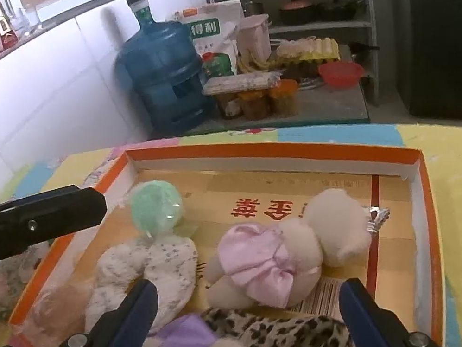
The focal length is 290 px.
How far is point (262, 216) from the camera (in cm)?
22.4
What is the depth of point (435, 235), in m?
0.14
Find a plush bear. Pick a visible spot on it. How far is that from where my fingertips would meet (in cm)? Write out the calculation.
Where the fingertips would meet: pixel (252, 281), depth: about 12.9 cm
Plush bear: pixel (270, 266), depth: about 14.8 cm
Forward = object depth - fingertip depth = 14.8 - 12.9 = 1.9 cm
Right of the fingertips: about 1.0 cm
Down from the fingertips: about -0.3 cm
Total distance = sqrt(forward^2 + right^2 + down^2) = sqrt(1.9^2 + 1.0^2 + (-0.3)^2) = 2.2 cm
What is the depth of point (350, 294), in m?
0.10
